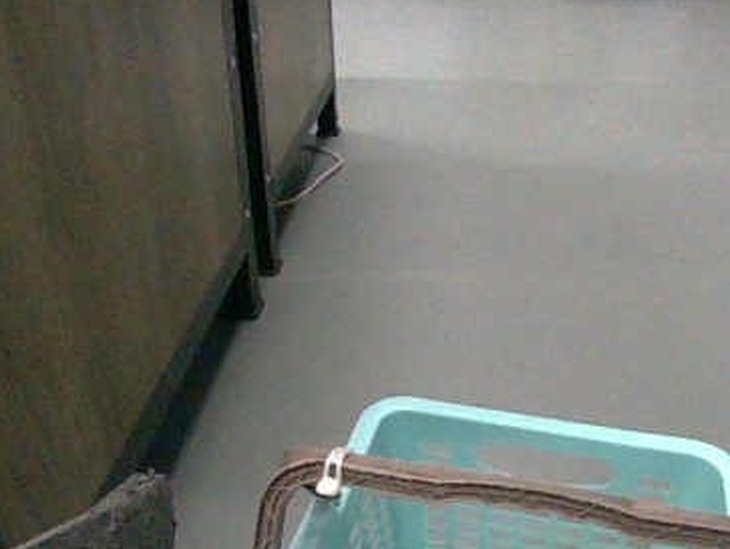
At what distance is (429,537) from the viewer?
2.077ft

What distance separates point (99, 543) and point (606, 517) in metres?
0.322

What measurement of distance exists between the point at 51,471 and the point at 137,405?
15.9 centimetres

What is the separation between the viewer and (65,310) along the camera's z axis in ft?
1.957

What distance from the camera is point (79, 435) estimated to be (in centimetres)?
61.7

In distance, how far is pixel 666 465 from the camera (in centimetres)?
54.9

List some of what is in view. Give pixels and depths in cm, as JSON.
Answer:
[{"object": "basket", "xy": [531, 433], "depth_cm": 56.6}, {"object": "dark wooden cabinet", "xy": [29, 173], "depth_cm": 54.8}]

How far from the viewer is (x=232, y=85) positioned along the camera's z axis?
3.353 ft

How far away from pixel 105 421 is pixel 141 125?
10.45 inches

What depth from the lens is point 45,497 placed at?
565 millimetres

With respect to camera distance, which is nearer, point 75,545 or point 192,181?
point 75,545

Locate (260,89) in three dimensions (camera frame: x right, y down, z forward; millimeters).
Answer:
(-137, -243, 1089)

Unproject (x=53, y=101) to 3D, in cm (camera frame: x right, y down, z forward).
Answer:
(-21.7, -12.0, 58.0)

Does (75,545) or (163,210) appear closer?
(75,545)

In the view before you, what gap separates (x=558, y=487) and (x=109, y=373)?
42.6 centimetres

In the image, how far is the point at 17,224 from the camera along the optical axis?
0.534 metres

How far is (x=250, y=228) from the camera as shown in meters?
1.104
